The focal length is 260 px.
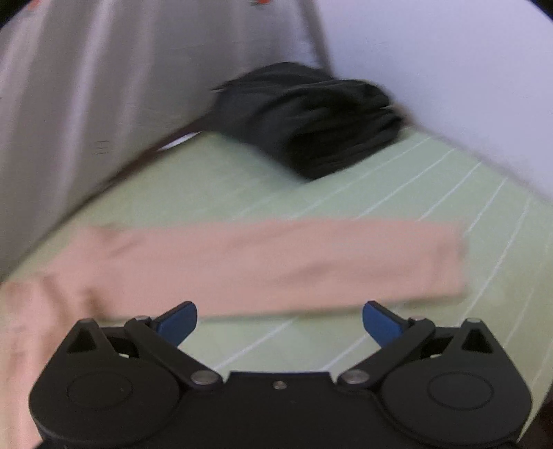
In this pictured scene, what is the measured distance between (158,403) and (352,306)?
163 mm

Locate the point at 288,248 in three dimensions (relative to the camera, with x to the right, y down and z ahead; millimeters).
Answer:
(5, 8, 237)

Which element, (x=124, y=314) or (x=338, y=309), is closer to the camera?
(x=338, y=309)

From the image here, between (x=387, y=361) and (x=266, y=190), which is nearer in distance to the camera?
(x=387, y=361)

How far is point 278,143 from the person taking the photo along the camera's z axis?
0.848 feet

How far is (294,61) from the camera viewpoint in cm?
45.1

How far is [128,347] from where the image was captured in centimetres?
7.2

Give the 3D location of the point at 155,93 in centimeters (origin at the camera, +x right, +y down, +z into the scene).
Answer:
(-23.0, -26.5, 37.0)

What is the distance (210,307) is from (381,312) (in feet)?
0.483

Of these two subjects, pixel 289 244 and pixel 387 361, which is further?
pixel 289 244

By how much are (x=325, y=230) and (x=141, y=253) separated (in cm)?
21.2

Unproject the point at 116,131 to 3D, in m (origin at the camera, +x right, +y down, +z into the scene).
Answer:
(-0.304, -0.200, 0.370)

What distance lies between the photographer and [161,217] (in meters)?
0.319

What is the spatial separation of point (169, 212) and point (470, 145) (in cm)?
45.0

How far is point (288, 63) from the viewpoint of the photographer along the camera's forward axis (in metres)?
0.426

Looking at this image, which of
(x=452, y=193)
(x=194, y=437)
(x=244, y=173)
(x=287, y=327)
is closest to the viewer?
(x=194, y=437)

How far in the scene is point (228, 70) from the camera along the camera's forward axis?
1.385 feet

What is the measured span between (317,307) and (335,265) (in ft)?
0.139

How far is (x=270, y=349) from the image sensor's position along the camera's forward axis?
0.174 metres

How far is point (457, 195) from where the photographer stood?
0.247m

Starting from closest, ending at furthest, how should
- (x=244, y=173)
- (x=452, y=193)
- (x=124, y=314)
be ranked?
(x=124, y=314) → (x=452, y=193) → (x=244, y=173)

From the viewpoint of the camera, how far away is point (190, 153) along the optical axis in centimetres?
44.5

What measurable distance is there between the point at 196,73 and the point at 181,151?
16.1 centimetres
